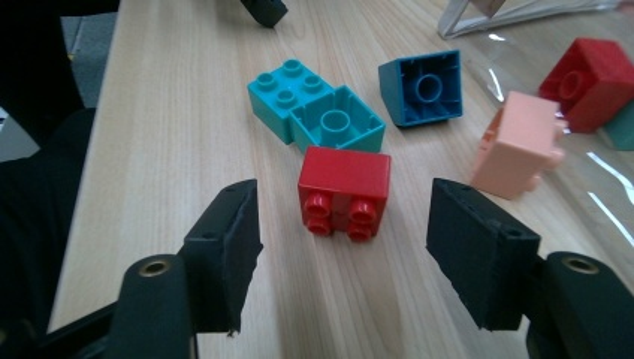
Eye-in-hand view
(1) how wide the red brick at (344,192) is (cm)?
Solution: 3.1 centimeters
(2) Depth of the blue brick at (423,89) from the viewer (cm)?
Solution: 16.3 centimeters
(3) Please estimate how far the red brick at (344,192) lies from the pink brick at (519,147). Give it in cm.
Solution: 6.8 centimeters
